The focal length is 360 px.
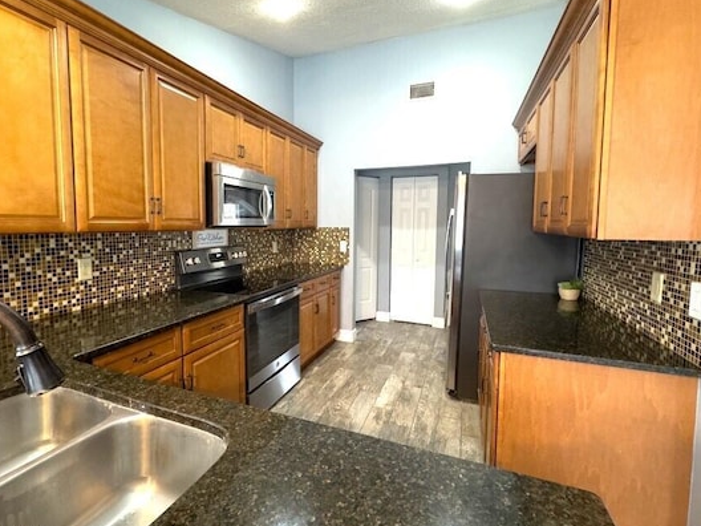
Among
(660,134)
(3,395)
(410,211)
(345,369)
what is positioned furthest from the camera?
(410,211)

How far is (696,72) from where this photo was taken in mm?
1249

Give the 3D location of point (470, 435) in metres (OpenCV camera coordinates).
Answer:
(0.78, 1.14, 2.50)

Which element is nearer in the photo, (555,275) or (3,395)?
(3,395)

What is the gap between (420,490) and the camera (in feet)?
2.24

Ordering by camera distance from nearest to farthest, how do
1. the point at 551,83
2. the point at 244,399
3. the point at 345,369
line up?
the point at 551,83 → the point at 244,399 → the point at 345,369

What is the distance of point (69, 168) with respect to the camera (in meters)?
1.49

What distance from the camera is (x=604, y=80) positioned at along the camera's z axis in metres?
1.32

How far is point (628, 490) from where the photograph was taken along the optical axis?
1.41 metres

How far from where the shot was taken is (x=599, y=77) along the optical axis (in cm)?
132

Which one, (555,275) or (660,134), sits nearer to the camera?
(660,134)

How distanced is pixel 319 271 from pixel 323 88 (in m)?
2.14

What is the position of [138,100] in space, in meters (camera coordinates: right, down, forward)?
(-1.15, -0.88, 1.81)

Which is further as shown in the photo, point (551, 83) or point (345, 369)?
point (345, 369)

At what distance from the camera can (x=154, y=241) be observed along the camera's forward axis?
7.63 ft

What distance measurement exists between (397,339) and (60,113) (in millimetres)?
3727

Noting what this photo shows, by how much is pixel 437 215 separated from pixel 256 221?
8.60 feet

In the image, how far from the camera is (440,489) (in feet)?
2.27

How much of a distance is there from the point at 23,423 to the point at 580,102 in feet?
7.44

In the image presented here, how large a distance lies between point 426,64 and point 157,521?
401 cm

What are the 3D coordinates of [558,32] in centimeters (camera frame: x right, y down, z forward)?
(97, -109, 173)

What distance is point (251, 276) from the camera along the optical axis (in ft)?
10.6

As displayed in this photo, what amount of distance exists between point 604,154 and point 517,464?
125 centimetres
